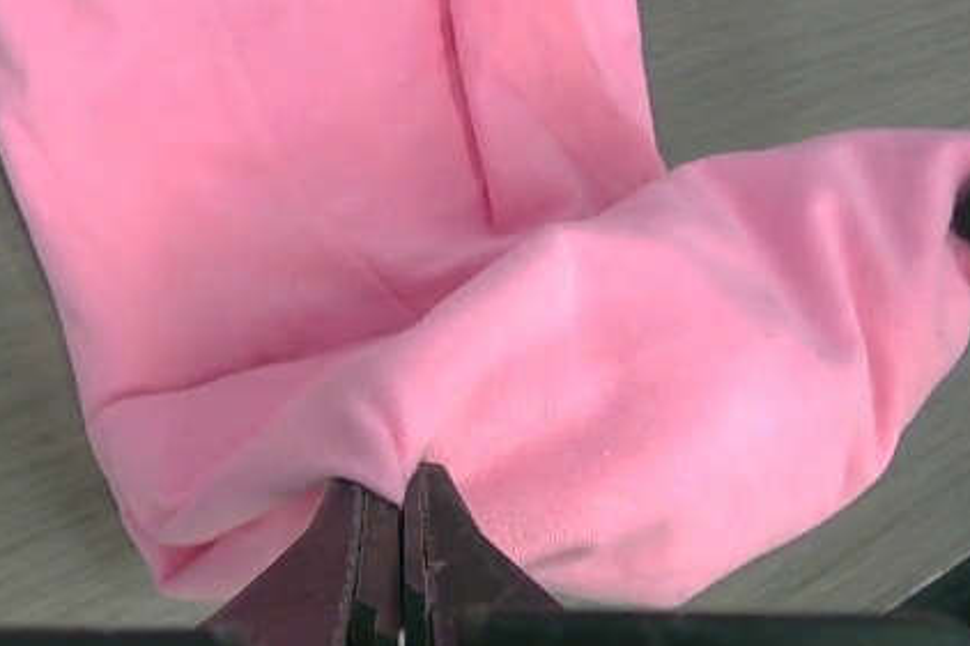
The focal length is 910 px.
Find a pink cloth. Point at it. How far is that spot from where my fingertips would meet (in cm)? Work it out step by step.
Where the fingertips would meet: at (397, 479), depth ≈ 14.9 cm
Pink cloth: at (311, 77), depth ≈ 28.0 cm
Forward = object depth − fingertip depth = 28.0 − 14.9 = 13.1 cm
Right of the fingertips ≈ -3.0 cm
Down from the fingertips ≈ -10.9 cm
Distance = √(forward² + right² + down²) = √(13.1² + (-3.0)² + (-10.9)²) = 17.3 cm
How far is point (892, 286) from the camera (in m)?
0.191
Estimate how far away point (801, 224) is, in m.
0.191
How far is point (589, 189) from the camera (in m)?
0.301
